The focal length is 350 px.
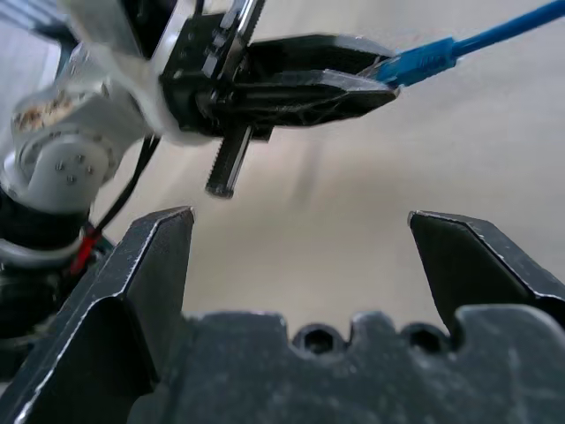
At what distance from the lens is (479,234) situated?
0.245 ft

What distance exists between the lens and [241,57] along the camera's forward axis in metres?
0.153

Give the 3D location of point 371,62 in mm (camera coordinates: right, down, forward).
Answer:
(39, -62, 143)

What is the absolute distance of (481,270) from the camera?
0.237 feet

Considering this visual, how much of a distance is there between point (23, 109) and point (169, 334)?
0.183m

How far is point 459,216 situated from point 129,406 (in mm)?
83

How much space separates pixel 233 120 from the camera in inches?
6.39

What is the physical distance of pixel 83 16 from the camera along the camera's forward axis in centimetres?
12.8

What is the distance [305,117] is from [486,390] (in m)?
0.125

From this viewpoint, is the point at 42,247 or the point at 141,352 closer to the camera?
the point at 141,352

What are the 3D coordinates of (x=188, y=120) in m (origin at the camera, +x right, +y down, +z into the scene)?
(-0.041, -0.042, 0.161)

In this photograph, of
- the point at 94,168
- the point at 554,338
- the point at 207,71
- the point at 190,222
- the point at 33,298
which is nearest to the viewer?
the point at 554,338

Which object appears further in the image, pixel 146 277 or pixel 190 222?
pixel 190 222

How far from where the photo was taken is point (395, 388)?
0.153 feet

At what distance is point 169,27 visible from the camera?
14.4 cm

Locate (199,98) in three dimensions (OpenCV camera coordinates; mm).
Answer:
(-34, -50, 152)

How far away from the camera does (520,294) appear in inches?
2.43

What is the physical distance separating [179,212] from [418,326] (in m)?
0.064

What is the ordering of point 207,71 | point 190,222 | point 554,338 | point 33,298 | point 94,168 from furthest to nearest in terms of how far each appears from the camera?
1. point 33,298
2. point 94,168
3. point 207,71
4. point 190,222
5. point 554,338

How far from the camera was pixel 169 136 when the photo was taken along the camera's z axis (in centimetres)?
16.7

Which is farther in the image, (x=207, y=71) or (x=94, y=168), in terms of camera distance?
(x=94, y=168)

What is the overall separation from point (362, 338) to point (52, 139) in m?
0.199

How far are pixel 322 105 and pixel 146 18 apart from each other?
0.255 ft
